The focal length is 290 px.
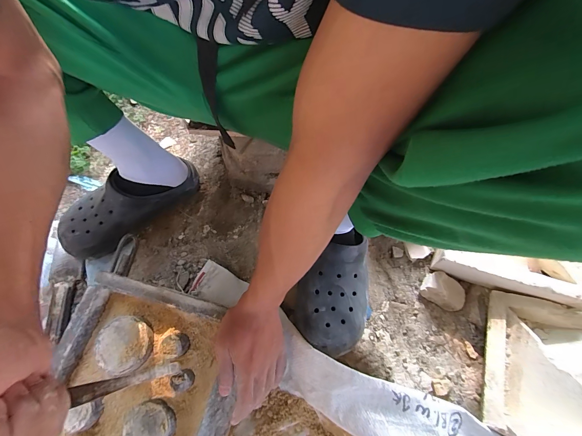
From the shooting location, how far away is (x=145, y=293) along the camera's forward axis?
417 millimetres

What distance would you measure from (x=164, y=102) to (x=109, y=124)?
0.389 feet

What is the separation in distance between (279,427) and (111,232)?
43.5 cm

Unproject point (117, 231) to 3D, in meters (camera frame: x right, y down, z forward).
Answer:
(-0.312, 0.024, 0.523)

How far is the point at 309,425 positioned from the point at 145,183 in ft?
1.591

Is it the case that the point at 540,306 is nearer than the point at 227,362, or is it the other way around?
the point at 227,362

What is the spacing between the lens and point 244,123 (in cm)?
38.3

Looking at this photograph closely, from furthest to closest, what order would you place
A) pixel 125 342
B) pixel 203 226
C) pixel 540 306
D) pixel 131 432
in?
pixel 203 226
pixel 540 306
pixel 125 342
pixel 131 432

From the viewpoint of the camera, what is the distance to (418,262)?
1.761 ft

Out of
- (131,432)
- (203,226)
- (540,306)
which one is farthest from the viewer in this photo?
(203,226)

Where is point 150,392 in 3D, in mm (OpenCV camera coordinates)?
(-190, 237, 395)

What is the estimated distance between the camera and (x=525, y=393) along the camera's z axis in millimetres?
428

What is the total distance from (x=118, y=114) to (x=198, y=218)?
229 millimetres

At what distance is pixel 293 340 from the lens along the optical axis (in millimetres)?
422

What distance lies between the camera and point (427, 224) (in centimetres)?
22.1

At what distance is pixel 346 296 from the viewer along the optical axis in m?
0.438

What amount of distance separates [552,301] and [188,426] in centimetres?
55.0

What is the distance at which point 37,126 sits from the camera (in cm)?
25.8

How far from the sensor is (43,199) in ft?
0.806

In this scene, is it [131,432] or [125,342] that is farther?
[125,342]

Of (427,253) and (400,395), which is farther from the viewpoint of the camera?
(427,253)

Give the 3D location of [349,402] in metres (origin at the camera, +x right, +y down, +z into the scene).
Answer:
(0.077, 0.243, 0.382)

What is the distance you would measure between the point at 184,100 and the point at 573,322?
64.0cm
